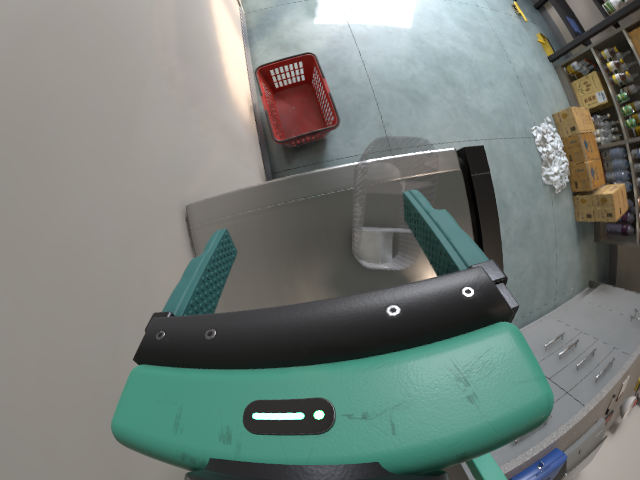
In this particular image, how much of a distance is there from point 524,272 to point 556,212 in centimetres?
53.9

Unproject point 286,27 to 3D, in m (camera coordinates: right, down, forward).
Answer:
(-0.207, -1.311, 1.143)

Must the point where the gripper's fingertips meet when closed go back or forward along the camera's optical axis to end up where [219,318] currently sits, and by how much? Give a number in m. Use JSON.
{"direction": "back", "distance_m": 0.084}

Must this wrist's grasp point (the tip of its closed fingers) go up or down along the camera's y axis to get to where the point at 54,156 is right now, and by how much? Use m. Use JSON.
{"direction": "up", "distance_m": 0.063}

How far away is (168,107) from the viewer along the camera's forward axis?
33.4 centimetres

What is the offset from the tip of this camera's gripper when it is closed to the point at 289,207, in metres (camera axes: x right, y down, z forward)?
(-0.041, -0.037, 0.209)

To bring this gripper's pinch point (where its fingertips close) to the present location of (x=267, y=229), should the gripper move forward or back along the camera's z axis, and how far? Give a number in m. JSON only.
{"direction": "forward", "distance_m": 0.211}

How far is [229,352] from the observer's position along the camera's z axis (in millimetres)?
57

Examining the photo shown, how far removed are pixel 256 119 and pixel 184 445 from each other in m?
1.27

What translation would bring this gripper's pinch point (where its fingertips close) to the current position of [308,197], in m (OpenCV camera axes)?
(-0.013, -0.051, 0.208)

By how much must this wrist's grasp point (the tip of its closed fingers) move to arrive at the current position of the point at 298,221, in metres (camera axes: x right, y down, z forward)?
(-0.028, -0.017, 0.210)

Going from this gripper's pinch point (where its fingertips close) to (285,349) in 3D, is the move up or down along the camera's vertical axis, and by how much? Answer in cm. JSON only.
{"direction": "down", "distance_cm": 3.6}

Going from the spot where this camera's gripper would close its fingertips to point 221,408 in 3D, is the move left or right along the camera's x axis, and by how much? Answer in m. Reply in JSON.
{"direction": "left", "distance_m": 0.018}

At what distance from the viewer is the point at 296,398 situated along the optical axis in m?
0.04

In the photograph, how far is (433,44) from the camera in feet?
3.74

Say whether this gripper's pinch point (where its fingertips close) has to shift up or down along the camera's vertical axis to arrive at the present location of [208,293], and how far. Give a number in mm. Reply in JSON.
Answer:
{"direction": "down", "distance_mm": 37}

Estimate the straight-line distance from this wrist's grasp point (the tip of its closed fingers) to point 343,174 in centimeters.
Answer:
22.4

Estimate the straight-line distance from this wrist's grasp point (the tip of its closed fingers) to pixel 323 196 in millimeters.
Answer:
214

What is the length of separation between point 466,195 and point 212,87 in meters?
0.67

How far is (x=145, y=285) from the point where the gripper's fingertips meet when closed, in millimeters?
227
